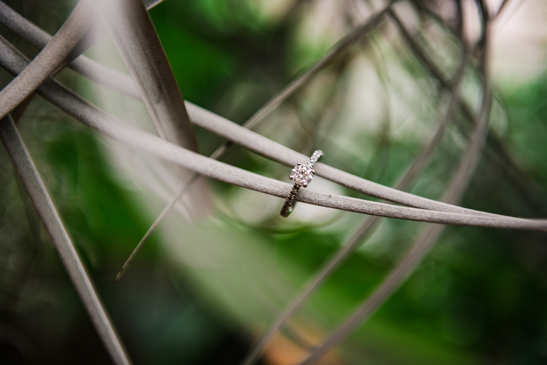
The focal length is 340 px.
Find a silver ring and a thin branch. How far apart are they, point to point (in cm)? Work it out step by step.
Silver ring: pixel (300, 181), depth: about 8.0 cm
Thin branch: pixel (320, 168), depth: about 8.6 cm
Difference across the image: about 0.6 cm
Depth difference = 8.6 - 8.0 = 0.6 cm
Total distance = sqrt(difference across the image^2 + depth difference^2) = sqrt(0.6^2 + 0.6^2) = 0.8 cm
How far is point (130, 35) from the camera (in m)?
0.072
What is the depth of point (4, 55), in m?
0.079
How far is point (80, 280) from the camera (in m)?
0.086
